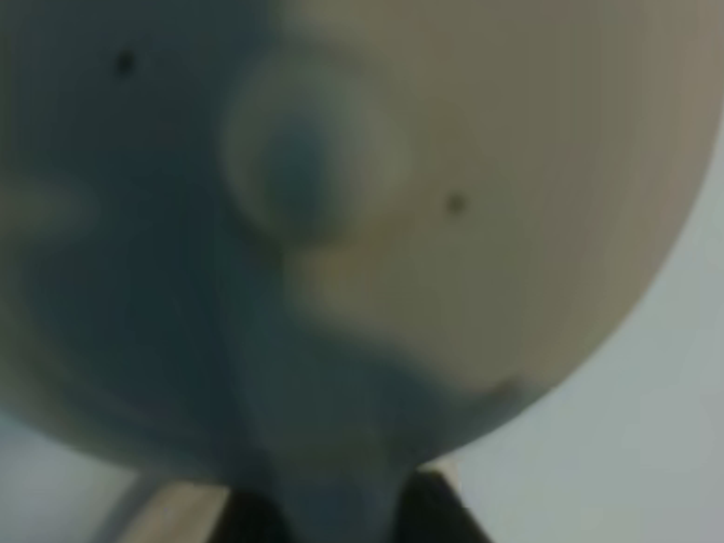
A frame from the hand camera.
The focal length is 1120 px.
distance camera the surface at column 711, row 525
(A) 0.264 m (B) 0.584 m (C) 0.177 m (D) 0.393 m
(D)
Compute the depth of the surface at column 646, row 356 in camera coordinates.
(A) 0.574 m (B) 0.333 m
(B)
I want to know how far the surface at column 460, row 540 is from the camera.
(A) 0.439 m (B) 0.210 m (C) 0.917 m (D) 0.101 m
(D)
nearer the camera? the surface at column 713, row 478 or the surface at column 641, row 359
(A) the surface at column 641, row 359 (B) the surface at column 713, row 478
(A)
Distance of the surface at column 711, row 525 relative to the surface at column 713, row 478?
0.020 m
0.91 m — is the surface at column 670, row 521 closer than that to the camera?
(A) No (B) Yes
(B)
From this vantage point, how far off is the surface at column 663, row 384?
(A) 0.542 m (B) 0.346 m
(B)
